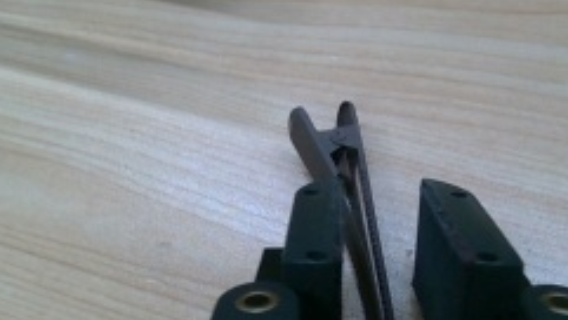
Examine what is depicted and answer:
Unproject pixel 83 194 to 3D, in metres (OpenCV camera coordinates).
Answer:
(-0.051, 0.009, 0.137)

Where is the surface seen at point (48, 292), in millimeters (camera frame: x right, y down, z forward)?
(-54, 31, 122)

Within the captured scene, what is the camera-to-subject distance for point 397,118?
0.451 feet

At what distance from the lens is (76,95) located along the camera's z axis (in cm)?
15.9

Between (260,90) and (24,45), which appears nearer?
(260,90)

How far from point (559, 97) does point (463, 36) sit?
0.034m

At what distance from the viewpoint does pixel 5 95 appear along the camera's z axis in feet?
0.536

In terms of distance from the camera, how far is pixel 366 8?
0.164 meters

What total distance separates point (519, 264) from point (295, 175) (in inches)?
2.70

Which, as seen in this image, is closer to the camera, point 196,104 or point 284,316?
point 284,316

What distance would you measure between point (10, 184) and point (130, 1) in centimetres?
7.4

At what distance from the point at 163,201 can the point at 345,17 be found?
80 millimetres

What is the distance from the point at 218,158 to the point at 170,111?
0.90 inches

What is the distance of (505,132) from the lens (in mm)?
130

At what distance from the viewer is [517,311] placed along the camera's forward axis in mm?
66

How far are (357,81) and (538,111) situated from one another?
5.0 cm

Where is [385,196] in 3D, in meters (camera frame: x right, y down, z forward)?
(0.024, 0.009, 0.119)

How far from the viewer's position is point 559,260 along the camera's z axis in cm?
10.8

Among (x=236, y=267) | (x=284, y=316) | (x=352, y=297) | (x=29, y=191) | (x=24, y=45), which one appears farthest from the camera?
(x=24, y=45)

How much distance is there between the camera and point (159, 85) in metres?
0.156

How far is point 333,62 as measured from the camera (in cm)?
15.2

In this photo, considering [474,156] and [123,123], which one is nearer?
[474,156]

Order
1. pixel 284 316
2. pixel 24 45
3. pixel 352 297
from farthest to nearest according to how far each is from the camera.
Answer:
pixel 24 45
pixel 352 297
pixel 284 316
